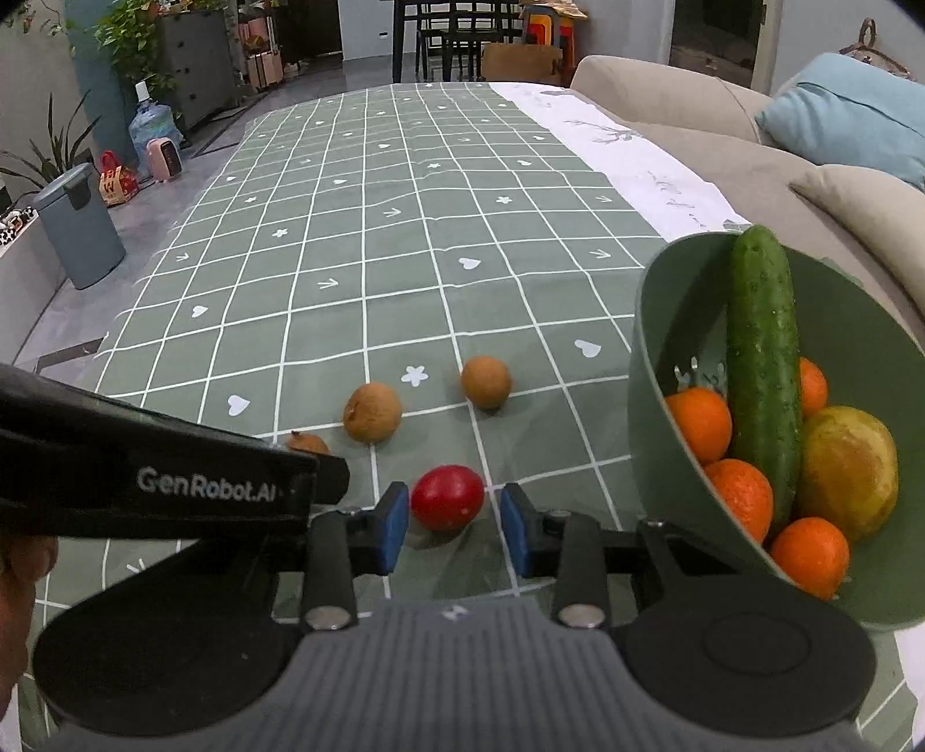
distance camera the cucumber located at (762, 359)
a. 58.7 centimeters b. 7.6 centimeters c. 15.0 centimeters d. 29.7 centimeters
c

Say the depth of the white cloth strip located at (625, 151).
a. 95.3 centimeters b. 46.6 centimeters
b

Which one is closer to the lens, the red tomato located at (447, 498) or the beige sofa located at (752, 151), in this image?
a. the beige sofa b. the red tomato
b

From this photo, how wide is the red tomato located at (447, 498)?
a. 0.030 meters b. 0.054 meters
a

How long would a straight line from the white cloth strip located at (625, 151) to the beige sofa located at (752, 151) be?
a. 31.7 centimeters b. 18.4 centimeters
a

